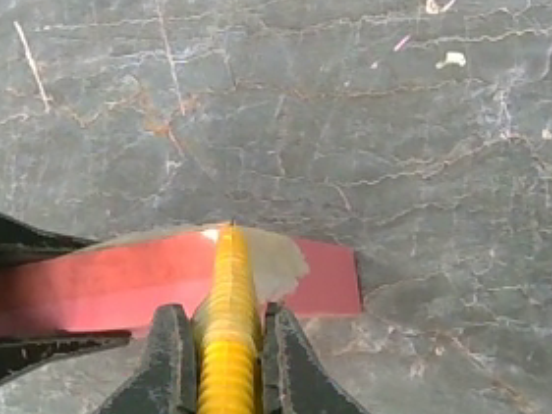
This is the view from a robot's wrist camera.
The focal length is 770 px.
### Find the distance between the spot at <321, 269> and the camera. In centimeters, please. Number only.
25.3

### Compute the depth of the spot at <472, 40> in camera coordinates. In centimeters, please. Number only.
28.5

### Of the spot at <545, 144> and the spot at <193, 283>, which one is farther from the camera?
spot at <545, 144>

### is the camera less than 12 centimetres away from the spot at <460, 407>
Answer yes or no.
no

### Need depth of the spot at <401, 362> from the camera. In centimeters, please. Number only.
26.6

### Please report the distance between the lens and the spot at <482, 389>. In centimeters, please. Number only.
25.1

